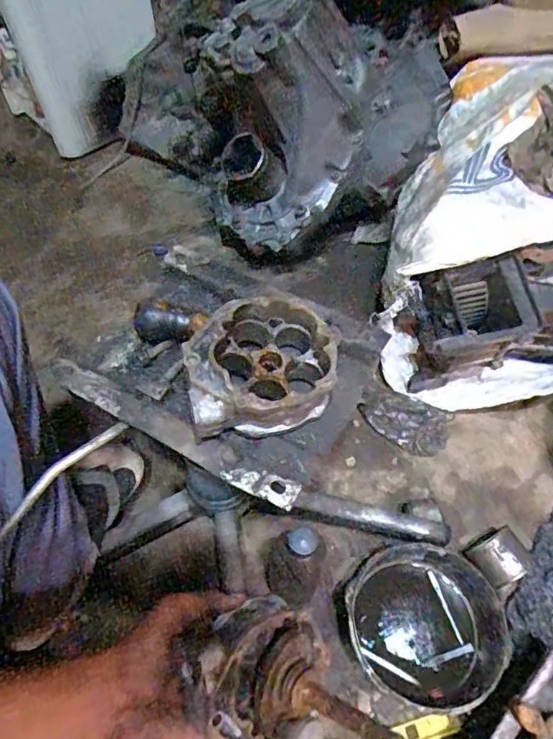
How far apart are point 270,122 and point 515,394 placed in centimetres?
59.9

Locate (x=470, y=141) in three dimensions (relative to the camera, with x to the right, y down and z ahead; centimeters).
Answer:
(33.6, -39.5, 88.4)

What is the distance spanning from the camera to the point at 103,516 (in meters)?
0.704

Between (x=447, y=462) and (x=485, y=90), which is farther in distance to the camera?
(x=485, y=90)

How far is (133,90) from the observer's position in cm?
90.7

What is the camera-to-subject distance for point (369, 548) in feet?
2.461

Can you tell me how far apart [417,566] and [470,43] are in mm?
978

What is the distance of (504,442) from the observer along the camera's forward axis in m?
0.851

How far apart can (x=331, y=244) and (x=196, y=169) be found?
300mm

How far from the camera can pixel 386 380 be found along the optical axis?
0.895 meters

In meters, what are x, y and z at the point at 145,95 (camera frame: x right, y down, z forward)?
(-0.227, -0.477, 0.887)

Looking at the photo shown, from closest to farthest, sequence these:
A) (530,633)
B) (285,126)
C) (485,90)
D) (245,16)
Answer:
(530,633) < (245,16) < (285,126) < (485,90)

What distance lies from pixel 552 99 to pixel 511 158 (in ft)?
0.372

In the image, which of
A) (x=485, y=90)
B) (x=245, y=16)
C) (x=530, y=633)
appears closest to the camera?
(x=530, y=633)

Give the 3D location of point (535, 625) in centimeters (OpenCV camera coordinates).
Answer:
(35.1, 34.7, 69.2)

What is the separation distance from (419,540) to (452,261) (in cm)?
39.6

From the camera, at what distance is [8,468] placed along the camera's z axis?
382mm

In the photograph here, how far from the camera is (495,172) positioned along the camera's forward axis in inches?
31.91

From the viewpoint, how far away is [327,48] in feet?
2.622

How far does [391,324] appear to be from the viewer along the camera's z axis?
0.827m

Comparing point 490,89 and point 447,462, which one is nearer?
point 447,462

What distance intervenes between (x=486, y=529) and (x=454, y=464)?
4.25 inches

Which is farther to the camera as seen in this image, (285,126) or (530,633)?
(285,126)
